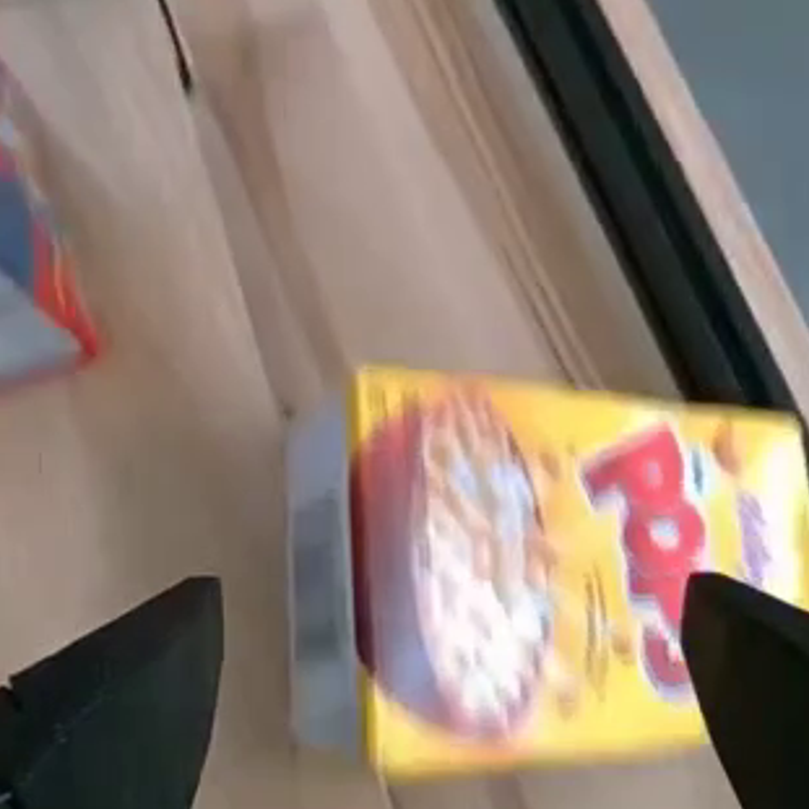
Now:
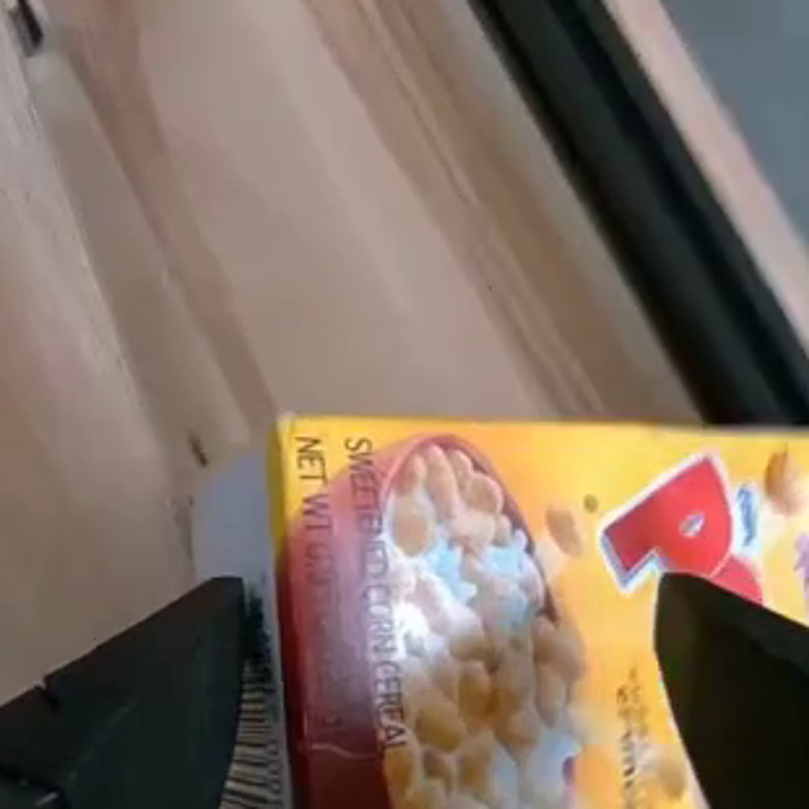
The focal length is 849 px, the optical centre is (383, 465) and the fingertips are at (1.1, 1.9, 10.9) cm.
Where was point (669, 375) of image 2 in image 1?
[654, 353]
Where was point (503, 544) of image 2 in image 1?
[507, 471]
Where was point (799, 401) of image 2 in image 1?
[758, 384]
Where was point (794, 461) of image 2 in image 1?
[737, 434]
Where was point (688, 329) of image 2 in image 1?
[671, 317]
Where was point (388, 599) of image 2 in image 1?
[425, 498]
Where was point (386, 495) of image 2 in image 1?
[427, 430]
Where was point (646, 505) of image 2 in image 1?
[614, 455]
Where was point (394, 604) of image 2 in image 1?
[428, 501]
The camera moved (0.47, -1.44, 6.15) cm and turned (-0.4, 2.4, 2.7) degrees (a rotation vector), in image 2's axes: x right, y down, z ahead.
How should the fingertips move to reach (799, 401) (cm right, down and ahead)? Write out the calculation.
Match in image 1: (758, 384)
Lens distortion: small
With the camera's turn undone = (758, 384) rotated by (0.4, -2.4, -2.7) degrees = (712, 363)
Disparity in x = 712 - 799 = -87 px
Pixels from centre = 712 - 383 = 329 px
Depth = (focal length * move right - pixels from centre * move ahead) / disparity = (849 * 0.47 - 329 * 6.15) / (-87) = (399.03 - 2023.35) / (-87) = -1624.32 / (-87) = 18.7 cm
Right of the camera = (x - centre x) * depth / focal length = (799 - 383) * 18.7 / 849 = 9.2 cm
Down from the camera = (y - centre y) * depth / focal length = (401 - 465) * 18.7 / 849 = -1.4 cm
Offset = (right, down, depth) - fingertips = (9.2, -1.4, 18.7) - (1.1, 1.9, 10.9) = (8.1, -3.3, 7.8) cm
If I closed now, would that point be between the fingertips? no
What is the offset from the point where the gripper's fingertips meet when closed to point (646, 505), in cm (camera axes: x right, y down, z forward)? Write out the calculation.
Match in image 1: (614, 455)
Lens distortion: small
With the camera's turn undone = (614, 455) rotated by (0.4, -2.4, -2.7) degrees = (575, 439)
Disparity in x = 575 - 646 = -71 px
Pixels from centre = 575 - 383 = 192 px
Depth = (focal length * move right - pixels from centre * move ahead) / disparity = (849 * 0.47 - 192 * 6.15) / (-71) = (399.03 - 1180.8) / (-71) = -781.77 / (-71) = 11.0 cm
Right of the camera = (x - centre x) * depth / focal length = (646 - 383) * 11.0 / 849 = 3.4 cm
Down from the camera = (y - centre y) * depth / focal length = (505 - 465) * 11.0 / 849 = 0.5 cm
Offset = (right, down, depth) - fingertips = (3.4, 0.5, 11.0) - (1.1, 1.9, 10.9) = (2.3, -1.4, 0.1) cm
If I closed now, would that point be between the fingertips? maybe
